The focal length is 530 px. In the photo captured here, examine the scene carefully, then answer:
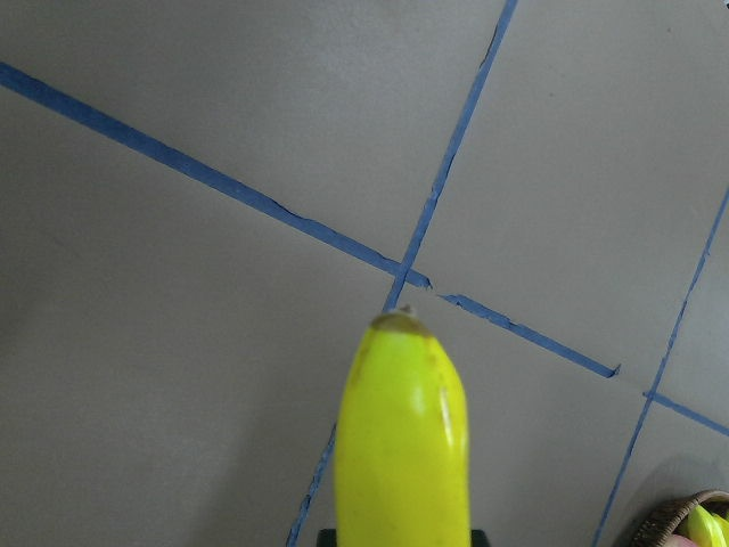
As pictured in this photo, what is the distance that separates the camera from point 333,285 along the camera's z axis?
0.36m

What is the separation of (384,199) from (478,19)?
150 mm

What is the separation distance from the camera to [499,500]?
492 millimetres

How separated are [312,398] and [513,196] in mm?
227

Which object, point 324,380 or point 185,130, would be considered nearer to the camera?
point 185,130

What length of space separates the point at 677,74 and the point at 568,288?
245 millimetres

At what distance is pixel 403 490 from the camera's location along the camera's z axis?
12.7cm

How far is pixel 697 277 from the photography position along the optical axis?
614mm

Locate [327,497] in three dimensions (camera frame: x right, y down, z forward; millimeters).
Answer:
(-28, 161, 387)

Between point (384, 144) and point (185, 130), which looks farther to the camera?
point (384, 144)

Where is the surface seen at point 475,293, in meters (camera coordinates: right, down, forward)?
(0.089, 0.014, 0.429)

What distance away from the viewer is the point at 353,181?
1.156 ft

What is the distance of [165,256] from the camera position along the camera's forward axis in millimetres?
297

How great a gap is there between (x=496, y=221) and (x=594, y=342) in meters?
0.19

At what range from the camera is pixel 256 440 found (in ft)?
1.14

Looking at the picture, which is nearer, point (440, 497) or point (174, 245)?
point (440, 497)

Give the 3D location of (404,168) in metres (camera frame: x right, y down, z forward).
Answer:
(0.028, -0.076, 0.372)

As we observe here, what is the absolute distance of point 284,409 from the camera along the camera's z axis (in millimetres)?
355

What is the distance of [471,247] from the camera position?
0.42 metres

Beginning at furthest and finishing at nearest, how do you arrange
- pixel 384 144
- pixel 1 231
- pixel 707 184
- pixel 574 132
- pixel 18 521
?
pixel 707 184
pixel 574 132
pixel 384 144
pixel 18 521
pixel 1 231

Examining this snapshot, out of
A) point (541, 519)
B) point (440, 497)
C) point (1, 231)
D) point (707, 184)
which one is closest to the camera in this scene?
point (440, 497)

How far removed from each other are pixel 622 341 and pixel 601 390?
0.183ft

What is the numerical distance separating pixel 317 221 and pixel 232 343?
0.307 ft
